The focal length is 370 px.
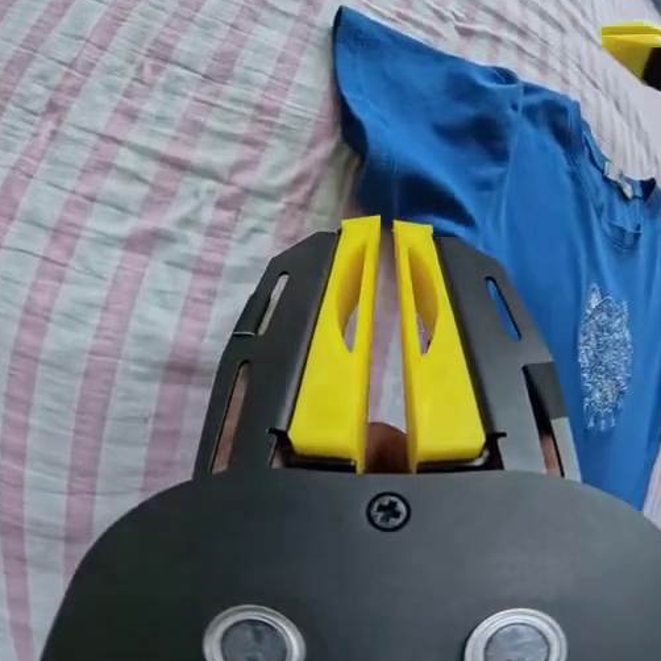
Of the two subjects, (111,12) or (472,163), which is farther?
(472,163)

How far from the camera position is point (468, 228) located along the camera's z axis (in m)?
0.217

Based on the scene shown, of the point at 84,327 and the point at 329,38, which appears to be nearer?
the point at 84,327

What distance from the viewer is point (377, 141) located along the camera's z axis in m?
0.183

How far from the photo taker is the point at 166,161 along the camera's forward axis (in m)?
0.169

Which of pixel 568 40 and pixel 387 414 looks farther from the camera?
pixel 568 40

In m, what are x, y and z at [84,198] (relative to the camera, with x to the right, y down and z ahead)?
(-0.123, -0.056, 0.153)

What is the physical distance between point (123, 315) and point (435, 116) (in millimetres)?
236

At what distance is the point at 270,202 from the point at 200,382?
10.2cm

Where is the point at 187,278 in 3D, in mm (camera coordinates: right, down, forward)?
(-72, -23, 179)

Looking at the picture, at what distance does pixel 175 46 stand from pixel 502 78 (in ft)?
0.858

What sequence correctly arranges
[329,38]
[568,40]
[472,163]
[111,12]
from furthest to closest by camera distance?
[568,40] > [472,163] > [329,38] > [111,12]

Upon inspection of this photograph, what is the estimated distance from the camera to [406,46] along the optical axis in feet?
0.695

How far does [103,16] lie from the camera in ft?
0.449

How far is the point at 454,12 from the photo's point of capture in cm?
24.0

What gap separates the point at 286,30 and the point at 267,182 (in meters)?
0.107

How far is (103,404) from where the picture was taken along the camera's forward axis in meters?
0.163

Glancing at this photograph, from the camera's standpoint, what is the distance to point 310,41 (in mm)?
191

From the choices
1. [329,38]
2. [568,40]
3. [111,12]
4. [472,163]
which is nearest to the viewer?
[111,12]

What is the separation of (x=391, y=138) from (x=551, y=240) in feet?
0.606

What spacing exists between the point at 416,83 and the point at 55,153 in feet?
0.782

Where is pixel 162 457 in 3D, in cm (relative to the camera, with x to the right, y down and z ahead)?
(-8.4, 6.8, 17.8)

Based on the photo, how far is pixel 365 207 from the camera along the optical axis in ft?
0.673
